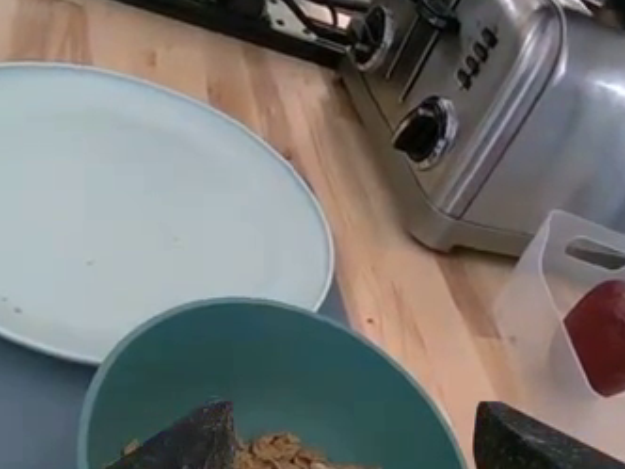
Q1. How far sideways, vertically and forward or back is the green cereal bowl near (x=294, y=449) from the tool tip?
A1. 0.015 m to the left, 0.099 m down, 0.151 m forward

